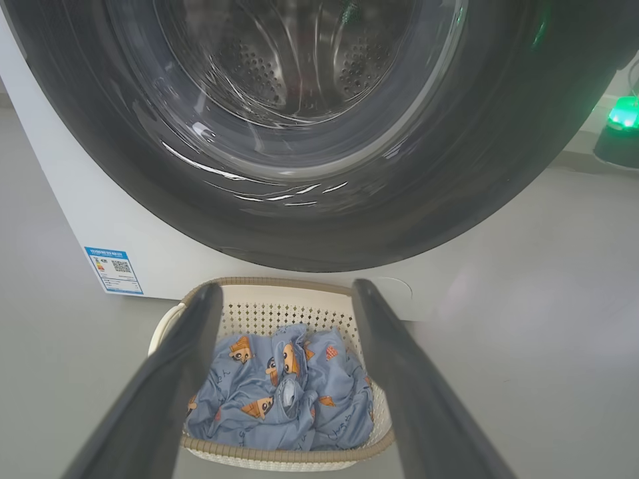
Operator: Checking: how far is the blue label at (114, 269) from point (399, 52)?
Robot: 50.9 cm
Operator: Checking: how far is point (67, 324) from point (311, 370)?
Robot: 42.1 cm
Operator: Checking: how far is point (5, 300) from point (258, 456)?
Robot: 55.3 cm
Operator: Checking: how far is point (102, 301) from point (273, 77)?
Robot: 48.8 cm
